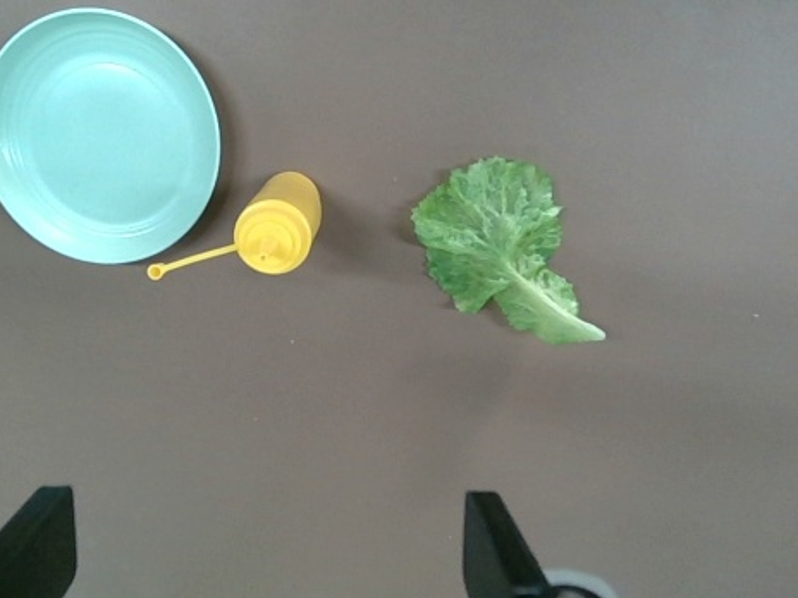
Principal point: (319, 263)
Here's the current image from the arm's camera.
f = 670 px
With x right, y up, z forward as the camera axes, give the position of the yellow squeeze bottle relative to the gripper's fingertips in inches.
Answer: (-0.6, 3.3, 9.4)
xyz of the green lettuce leaf relative to the camera, in inches, axes x right, y up, z forward.
Answer: (5.2, 1.1, 20.4)
